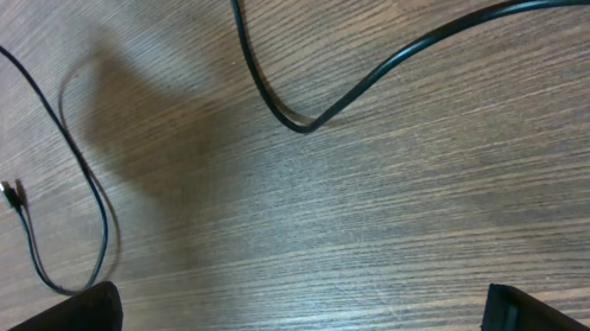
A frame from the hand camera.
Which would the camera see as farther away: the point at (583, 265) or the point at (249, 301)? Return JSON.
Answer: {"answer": "point at (249, 301)"}
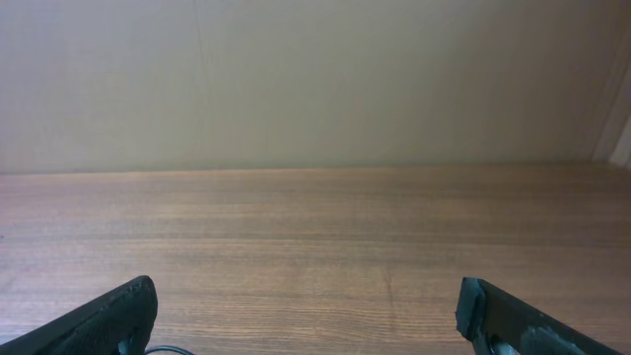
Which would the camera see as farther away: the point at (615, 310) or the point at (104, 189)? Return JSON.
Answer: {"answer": "point at (104, 189)"}
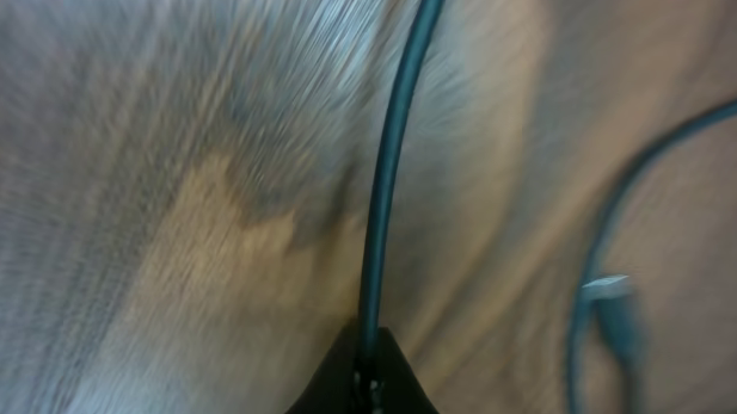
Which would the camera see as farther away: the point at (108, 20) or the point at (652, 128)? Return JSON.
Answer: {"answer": "point at (652, 128)"}
